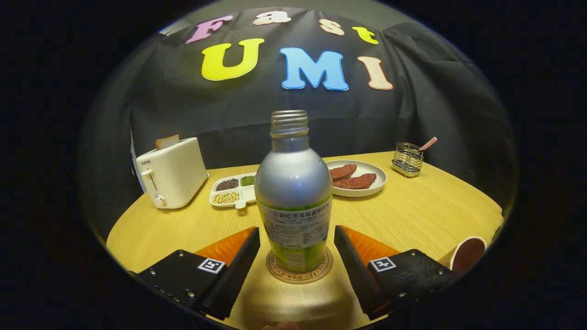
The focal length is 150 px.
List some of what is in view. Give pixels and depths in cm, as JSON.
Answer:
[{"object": "coaster", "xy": [299, 271], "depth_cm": 13.4}]

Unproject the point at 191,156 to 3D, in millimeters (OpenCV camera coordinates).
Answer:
(-273, -42, 313)

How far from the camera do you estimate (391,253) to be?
0.077m

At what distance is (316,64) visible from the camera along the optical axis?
0.521 metres

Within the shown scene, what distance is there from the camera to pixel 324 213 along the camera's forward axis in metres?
0.103

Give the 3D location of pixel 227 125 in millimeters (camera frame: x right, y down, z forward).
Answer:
(-279, -204, 521)

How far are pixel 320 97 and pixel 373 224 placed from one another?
59.2cm

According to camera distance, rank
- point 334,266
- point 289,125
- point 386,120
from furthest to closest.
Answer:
point 386,120 > point 334,266 > point 289,125

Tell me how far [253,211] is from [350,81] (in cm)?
74.3

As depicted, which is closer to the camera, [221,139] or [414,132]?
[221,139]

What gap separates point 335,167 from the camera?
1.418ft

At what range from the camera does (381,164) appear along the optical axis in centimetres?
47.6

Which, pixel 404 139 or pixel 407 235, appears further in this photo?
pixel 404 139

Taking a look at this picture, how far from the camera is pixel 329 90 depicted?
57.5cm

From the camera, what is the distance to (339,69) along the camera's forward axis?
54.7cm

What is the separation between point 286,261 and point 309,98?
25.26 inches

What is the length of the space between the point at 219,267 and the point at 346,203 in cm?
26.2

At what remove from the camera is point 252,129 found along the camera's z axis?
0.553 meters
